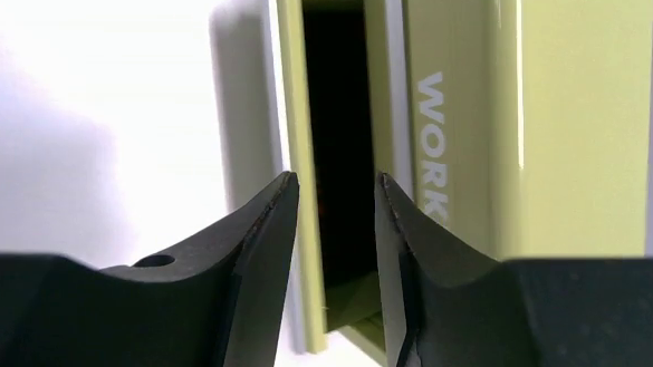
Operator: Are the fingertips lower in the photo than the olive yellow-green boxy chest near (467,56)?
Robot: Yep.
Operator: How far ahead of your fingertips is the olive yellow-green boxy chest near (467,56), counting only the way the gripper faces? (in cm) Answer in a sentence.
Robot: The axial distance from the jaws to the olive yellow-green boxy chest near (467,56) is 7.3 cm.
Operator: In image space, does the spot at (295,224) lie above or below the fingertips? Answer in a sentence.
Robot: In the image, the spot at (295,224) is below the fingertips.
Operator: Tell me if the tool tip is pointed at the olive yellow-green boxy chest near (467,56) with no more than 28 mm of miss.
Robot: nope
